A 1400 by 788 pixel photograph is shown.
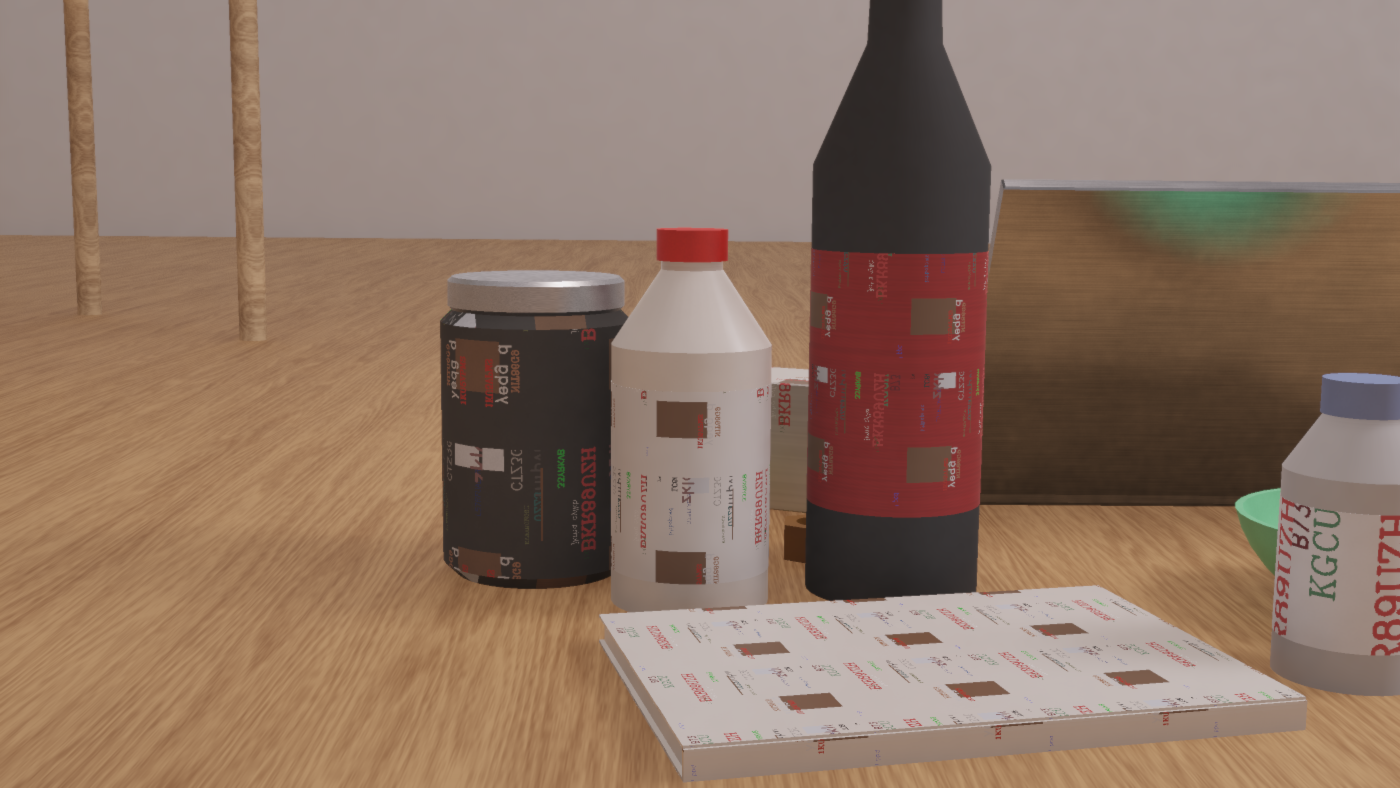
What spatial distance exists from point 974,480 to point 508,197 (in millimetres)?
3389

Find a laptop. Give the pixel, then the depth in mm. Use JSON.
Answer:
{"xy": [1175, 332], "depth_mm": 800}

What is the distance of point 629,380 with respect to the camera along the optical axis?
649 mm

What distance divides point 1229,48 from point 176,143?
2.63 meters

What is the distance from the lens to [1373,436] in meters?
0.56

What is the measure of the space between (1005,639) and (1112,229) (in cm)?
25.2

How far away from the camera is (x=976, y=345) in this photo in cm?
66.9

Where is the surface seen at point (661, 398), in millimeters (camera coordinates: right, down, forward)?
(-16, 2, 641)

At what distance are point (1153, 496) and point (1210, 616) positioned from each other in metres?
0.22

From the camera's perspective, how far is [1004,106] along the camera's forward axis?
3.96 metres

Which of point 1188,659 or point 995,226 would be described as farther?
point 995,226

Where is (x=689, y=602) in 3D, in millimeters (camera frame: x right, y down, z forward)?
(-4, 86, 651)

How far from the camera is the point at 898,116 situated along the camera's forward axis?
25.56 inches

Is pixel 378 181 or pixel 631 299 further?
pixel 378 181

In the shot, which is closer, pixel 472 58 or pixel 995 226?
pixel 995 226

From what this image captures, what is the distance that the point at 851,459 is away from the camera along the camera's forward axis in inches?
26.26

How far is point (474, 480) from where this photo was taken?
692 millimetres

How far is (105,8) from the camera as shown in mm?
3894
